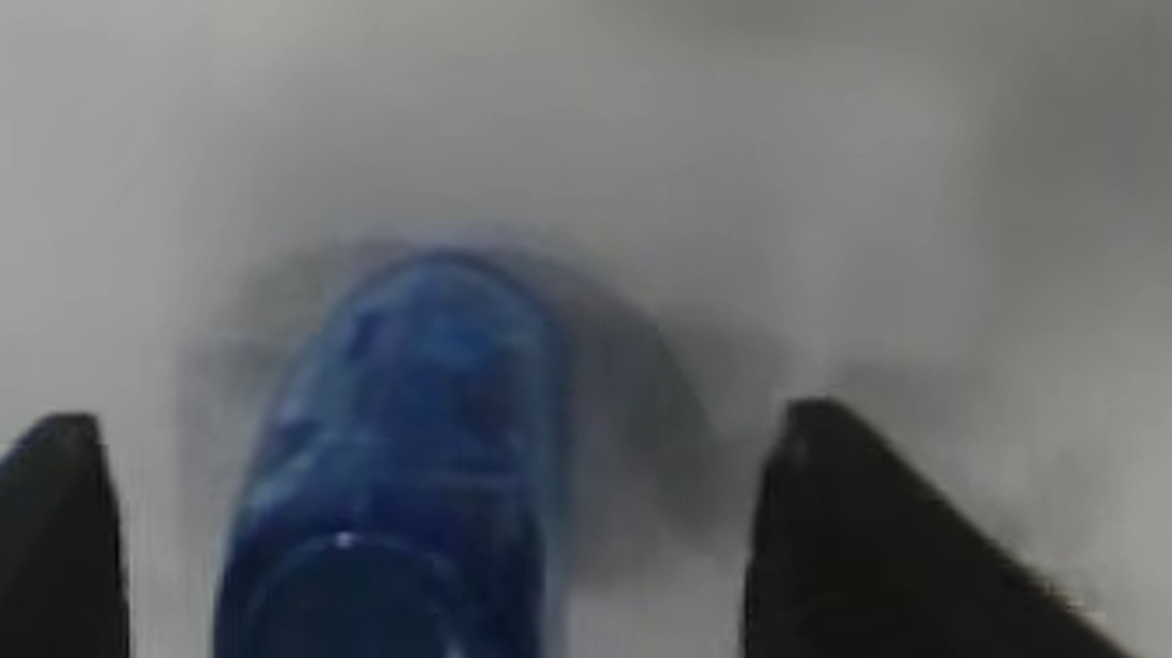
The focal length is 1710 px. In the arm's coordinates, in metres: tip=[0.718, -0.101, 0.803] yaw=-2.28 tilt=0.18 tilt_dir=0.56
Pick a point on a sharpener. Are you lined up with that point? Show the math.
Sharpener: at (393, 586)
Where the gripper would land: (426, 459)
Offset right in the picture ≈ 0.003 m
Offset up in the picture ≈ 0.009 m (as if seen from straight overhead; perspective puts the point's pixel below the landing spot)
Picture right, in the arm's axes = (cos(yaw), sin(yaw)) = (cos(-2.28), sin(-2.28)) = (-0.651, -0.759)
Picture up, in the arm's axes = (-sin(yaw), cos(yaw)) = (0.759, -0.651)
Move = offset right × picture right + offset up × picture up = 0.003 × (-0.651, -0.759) + 0.009 × (0.759, -0.651) = (0.005, -0.008) m
Target = tip + move = (0.718, -0.101) + (0.005, -0.008) = (0.723, -0.109) m
Distance to move = √(0.005² + (-0.008)²) = 0.009 m
Lined up (within 0.02 m)? 0.009 < 0.02, so yes
